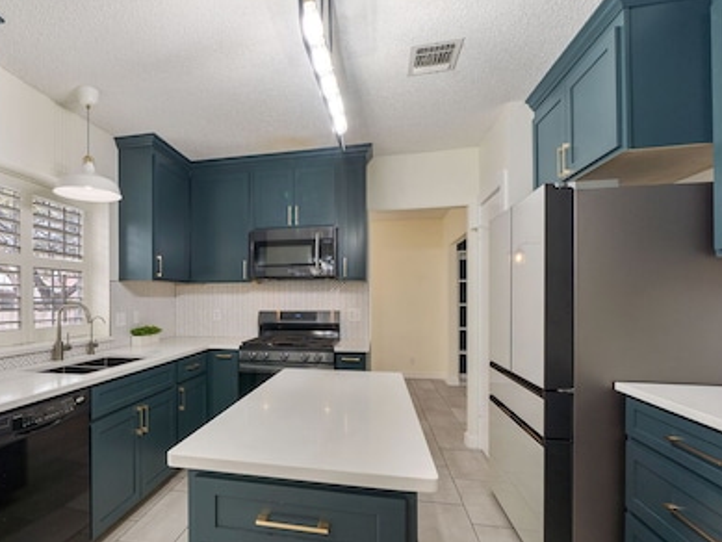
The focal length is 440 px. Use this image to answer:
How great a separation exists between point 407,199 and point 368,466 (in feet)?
11.4

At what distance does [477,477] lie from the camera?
3.26 m

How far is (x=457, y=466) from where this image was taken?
3.45 m

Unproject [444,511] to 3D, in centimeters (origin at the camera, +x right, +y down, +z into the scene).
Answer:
(47, 147, 270)

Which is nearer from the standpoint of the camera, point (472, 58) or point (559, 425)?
point (559, 425)

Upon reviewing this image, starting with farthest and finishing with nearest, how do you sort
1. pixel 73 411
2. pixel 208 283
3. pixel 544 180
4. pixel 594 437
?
pixel 208 283
pixel 544 180
pixel 594 437
pixel 73 411

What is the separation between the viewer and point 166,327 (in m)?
3.93

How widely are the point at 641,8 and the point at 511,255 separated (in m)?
1.15

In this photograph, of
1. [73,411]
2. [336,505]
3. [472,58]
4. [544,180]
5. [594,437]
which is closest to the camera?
[336,505]

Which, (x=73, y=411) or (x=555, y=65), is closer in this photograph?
(x=73, y=411)

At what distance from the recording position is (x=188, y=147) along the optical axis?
3634 millimetres

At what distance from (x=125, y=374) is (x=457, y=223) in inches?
200

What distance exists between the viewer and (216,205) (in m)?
3.97

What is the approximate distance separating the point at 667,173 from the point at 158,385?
313cm

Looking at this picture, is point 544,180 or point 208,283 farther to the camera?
point 208,283

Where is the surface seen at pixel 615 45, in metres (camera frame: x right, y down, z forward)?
(1.06, -0.98, 2.28)

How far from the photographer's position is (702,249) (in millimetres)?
2132

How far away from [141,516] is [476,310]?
2.93 meters

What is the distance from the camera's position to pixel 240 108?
2.95 m

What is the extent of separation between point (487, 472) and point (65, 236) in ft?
11.6

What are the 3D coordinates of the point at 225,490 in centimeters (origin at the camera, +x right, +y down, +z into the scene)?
(-34, 54, 99)

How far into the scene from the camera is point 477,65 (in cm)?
274

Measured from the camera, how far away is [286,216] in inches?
153
